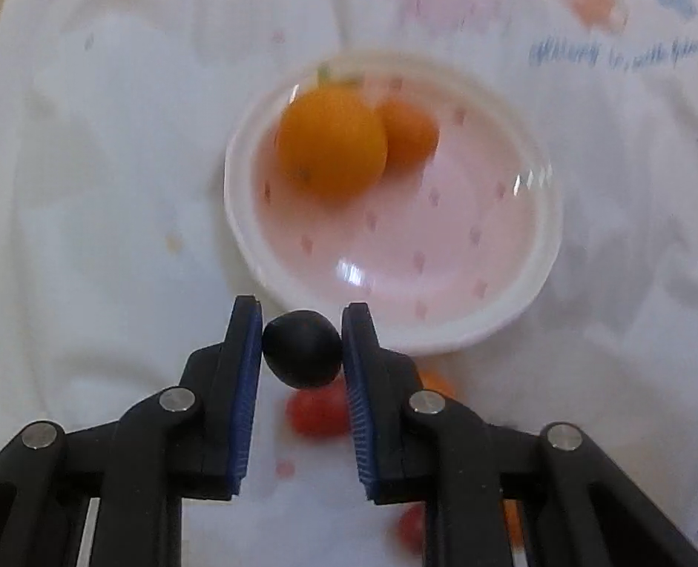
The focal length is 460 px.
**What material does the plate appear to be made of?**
The plate appears to be made of glazed ceramic, although a similar glossy material is possible.

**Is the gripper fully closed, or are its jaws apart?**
The gripper's jaws are partly open, with a gap between them.

**Estimate the camera's range to the point at x=601, y=52. Roughly is fine. Reply in plain English.**
Maybe 312 millimetres.

**Estimate the extra distance from the camera to the point at x=504, y=233 compared with the point at x=380, y=408. Roughly is fine. Reply in plain English.**
The point at x=504, y=233 is 186 millimetres farther back.

**Could you check if the small dark plum @ x=300, y=347 is closer to the camera than 50 millimetres?**
No

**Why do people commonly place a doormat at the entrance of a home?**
A doormat allows people to wipe dirt and moisture from their shoes before entering.

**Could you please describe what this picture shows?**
A black gripper holds a small, dark, rounded object near a pink plate with a white rim, on which two orange, fruit-like items rest, while several red and orange items lie below on a pale, patterned cloth.

**Which is closer to where the photo was taken from, the point at x=593, y=344 or the point at x=302, y=419? Reply in plain English.**
The point at x=302, y=419, by the look of it.

